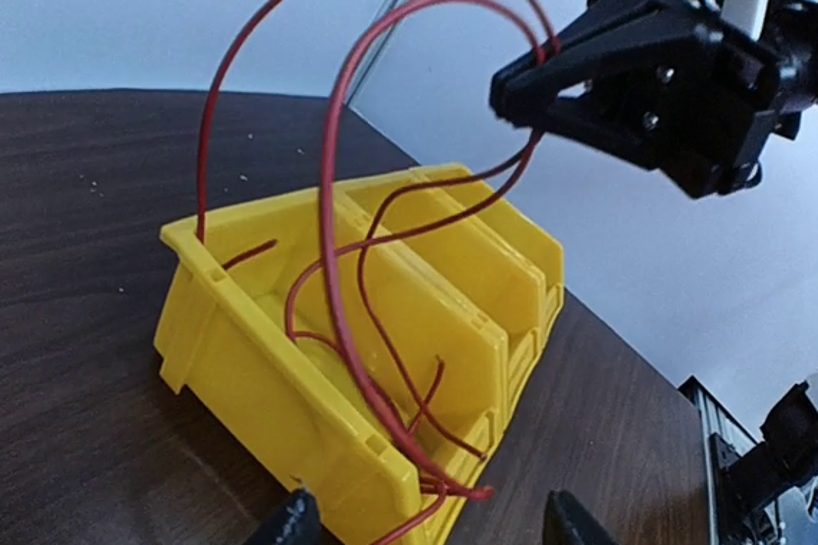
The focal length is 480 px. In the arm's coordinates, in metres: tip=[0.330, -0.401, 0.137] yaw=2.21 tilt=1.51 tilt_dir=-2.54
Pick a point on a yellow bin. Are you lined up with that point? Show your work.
Yellow bin: pixel (293, 419)
Going straight down, the gripper lands: below the image
Gap right in the image ~ -0.021 m
Gap up in the image ~ 0.072 m
Image right, in the arm's axes = (cos(yaw), sin(yaw)) = (cos(2.21), sin(2.21)) = (-0.597, 0.803)
Image up, in the arm's axes = (-sin(yaw), cos(yaw)) = (-0.803, -0.597)
Move = gap right * image right + gap up * image up = -0.021 * (-0.597, 0.803) + 0.072 * (-0.803, -0.597) = (-0.045, -0.060) m
New position = tip + move = (0.330, -0.401) + (-0.045, -0.060) = (0.285, -0.461) m
Length of the move = sqrt((-0.045)**2 + (-0.060)**2) = 0.075 m
Lined up (within 0.02 m)? 0.075 >= 0.02, so no
